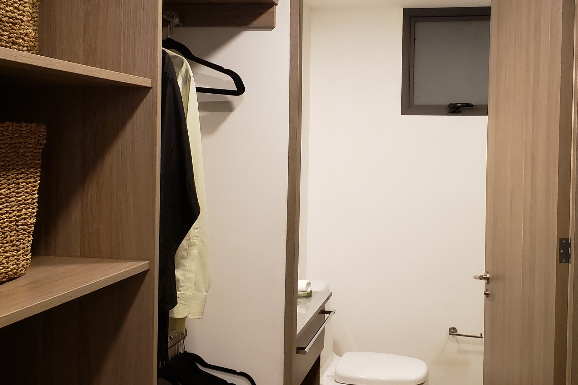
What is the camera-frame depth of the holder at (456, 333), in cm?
340.8
